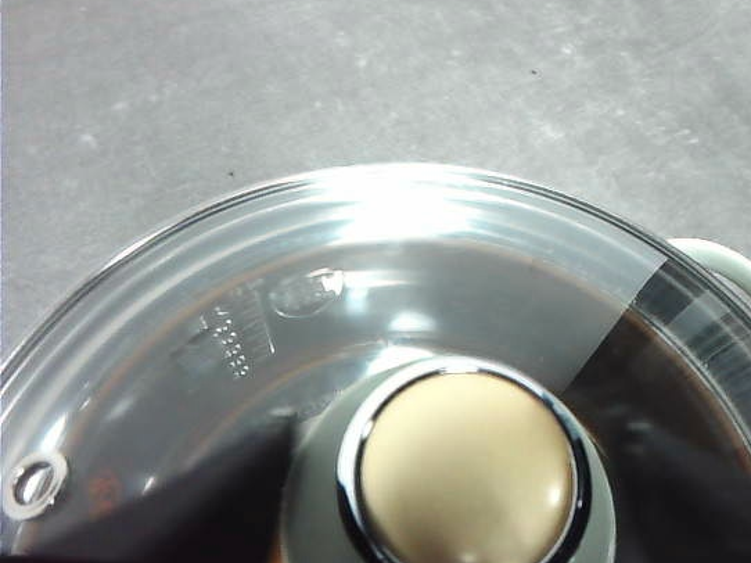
The separation between the fingertips and the knob seen at 464,481 measures 1 in.
